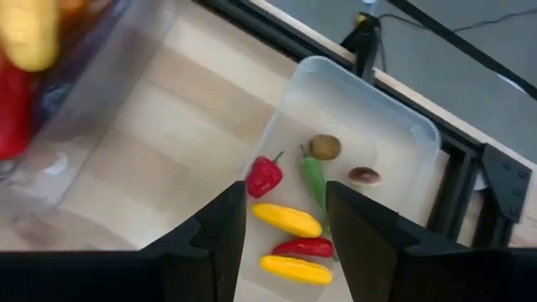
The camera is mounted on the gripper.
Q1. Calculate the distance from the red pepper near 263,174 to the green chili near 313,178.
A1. That's roughly 0.047 metres.

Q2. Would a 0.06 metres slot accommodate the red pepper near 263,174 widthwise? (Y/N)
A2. Y

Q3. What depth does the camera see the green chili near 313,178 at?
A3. 0.245 metres, roughly.

